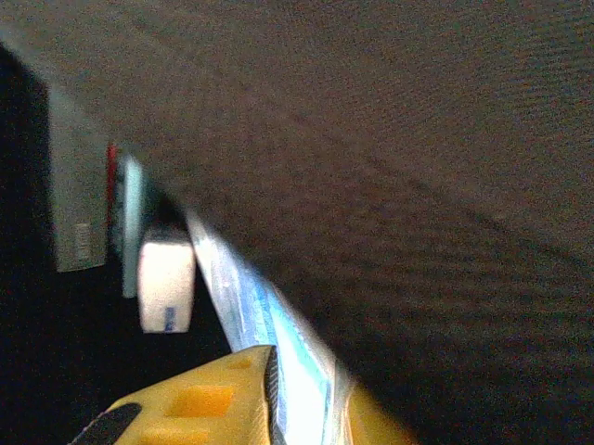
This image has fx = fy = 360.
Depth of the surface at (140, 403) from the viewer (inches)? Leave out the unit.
2.5
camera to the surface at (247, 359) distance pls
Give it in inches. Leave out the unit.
3.2
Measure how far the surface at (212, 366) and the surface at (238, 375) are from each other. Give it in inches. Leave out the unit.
0.3
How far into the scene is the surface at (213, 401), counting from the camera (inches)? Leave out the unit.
2.8
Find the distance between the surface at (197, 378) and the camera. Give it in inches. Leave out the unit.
2.8
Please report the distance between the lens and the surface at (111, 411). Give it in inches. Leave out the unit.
2.4
